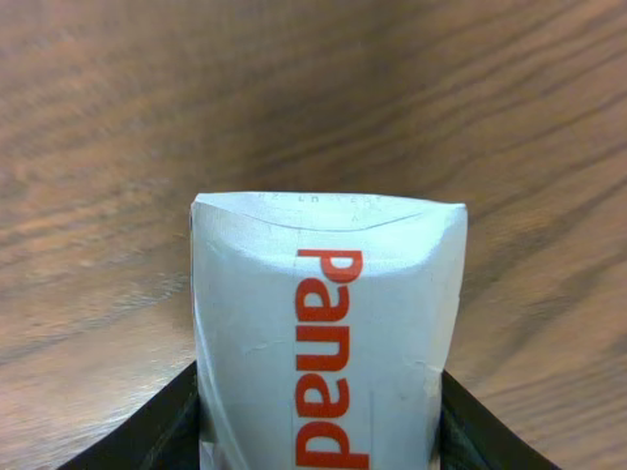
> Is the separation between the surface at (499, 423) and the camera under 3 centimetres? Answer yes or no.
no
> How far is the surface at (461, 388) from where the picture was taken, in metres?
Somewhere near 0.077 metres.
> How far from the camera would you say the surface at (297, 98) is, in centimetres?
Approximately 13.6 centimetres.
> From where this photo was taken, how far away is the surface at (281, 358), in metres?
The surface at (281, 358) sits about 0.069 metres away.
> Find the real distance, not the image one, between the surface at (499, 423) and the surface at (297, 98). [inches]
I'd say 4.2 inches.
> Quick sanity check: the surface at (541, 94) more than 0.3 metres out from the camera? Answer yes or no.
no
